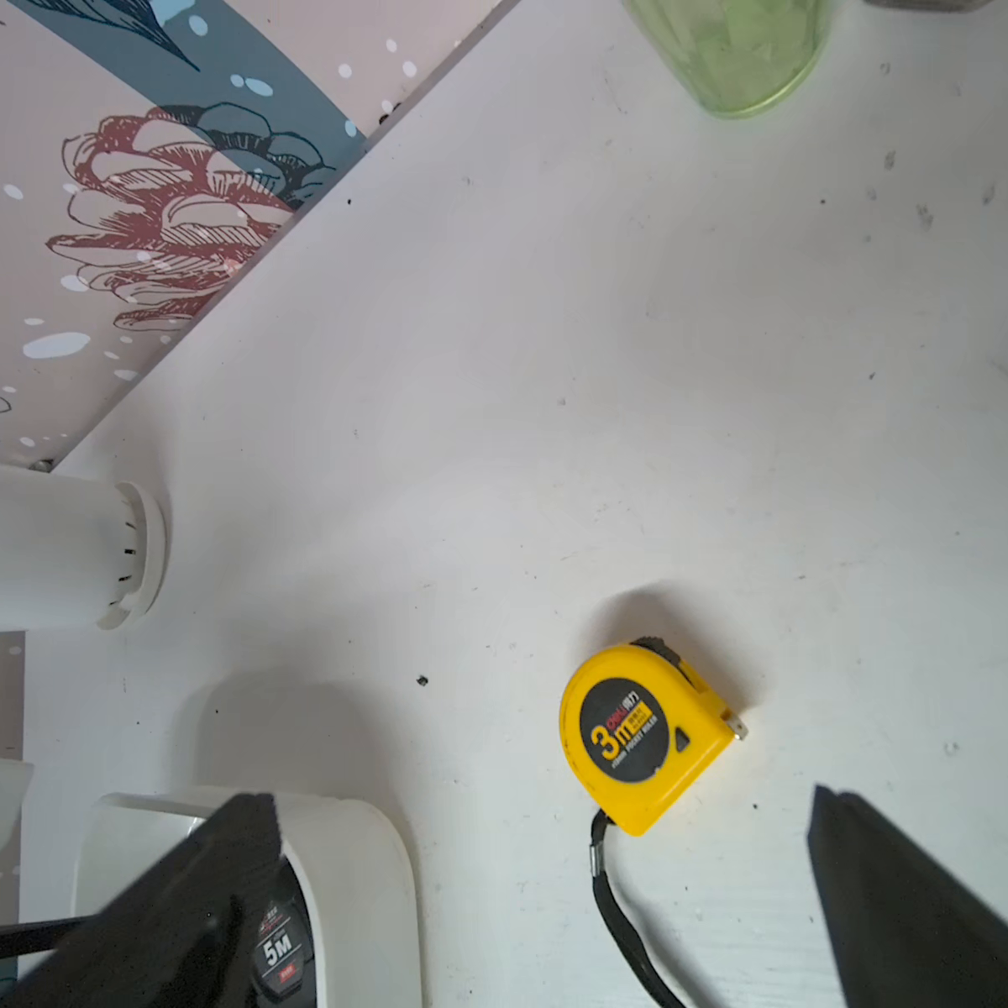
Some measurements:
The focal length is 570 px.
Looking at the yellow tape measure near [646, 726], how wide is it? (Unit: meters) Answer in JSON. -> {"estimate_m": 0.058}
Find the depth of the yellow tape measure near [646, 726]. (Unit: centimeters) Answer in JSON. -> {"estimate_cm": 20.4}
